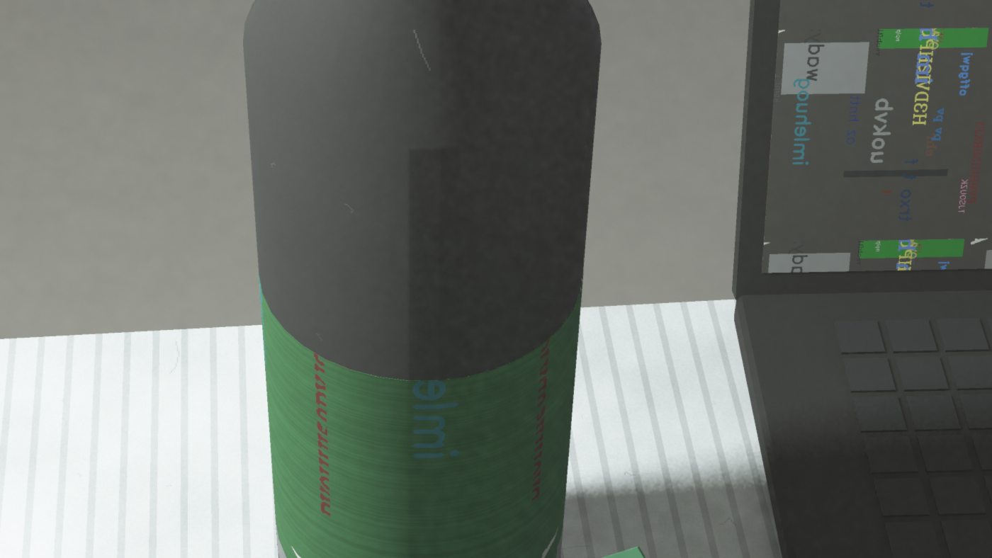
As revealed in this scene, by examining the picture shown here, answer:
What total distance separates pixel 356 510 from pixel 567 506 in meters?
0.148

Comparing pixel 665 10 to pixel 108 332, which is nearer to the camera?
pixel 108 332

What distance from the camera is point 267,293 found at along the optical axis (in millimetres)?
542

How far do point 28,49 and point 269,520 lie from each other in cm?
146.5

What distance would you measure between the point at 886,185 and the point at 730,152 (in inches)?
49.02

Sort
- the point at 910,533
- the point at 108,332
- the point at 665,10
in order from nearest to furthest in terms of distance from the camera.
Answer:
1. the point at 910,533
2. the point at 108,332
3. the point at 665,10

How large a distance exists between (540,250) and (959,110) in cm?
27.5

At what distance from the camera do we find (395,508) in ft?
1.845

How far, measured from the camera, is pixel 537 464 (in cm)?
57.2

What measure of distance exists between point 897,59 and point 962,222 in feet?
0.230

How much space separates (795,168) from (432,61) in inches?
11.69

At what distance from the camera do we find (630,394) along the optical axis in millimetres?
739

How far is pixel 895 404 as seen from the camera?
72.0 centimetres

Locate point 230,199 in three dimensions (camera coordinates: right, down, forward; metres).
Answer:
(-0.247, -0.074, 1.913)

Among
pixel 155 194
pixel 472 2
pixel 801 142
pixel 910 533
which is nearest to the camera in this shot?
pixel 472 2

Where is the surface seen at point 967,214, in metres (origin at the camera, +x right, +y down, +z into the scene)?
(0.172, -0.024, 0.751)

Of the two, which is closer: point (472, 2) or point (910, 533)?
point (472, 2)

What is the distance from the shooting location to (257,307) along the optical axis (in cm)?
180.9

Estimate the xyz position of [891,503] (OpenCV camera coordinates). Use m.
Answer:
(0.132, 0.075, 0.687)

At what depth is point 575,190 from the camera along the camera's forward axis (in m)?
0.514

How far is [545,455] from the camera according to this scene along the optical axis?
57.4 cm

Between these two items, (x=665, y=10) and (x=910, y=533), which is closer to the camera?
(x=910, y=533)

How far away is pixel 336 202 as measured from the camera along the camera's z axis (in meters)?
0.492
